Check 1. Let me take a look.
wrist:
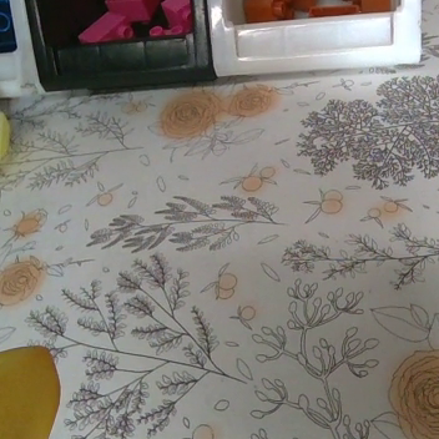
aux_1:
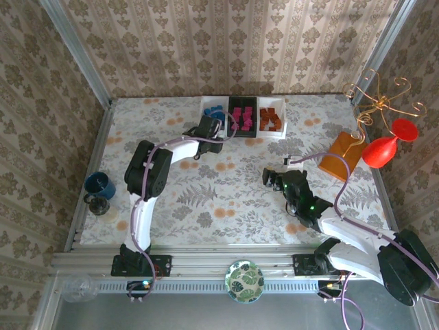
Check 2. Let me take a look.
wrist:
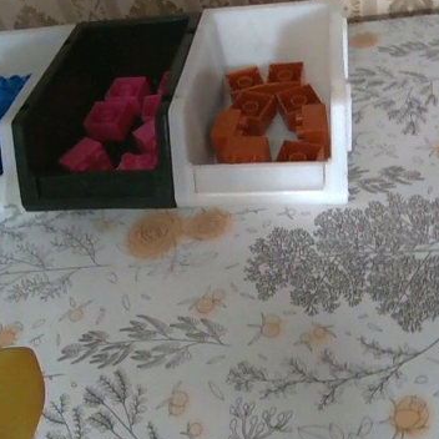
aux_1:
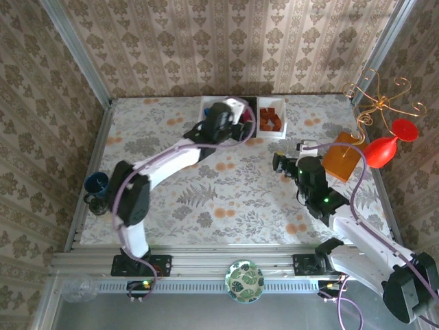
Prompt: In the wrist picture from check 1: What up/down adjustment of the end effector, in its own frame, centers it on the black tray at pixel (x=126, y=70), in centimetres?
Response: 1.0 up

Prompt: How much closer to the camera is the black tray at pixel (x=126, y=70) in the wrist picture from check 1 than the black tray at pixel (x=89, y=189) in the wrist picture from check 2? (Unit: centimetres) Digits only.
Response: 5.8

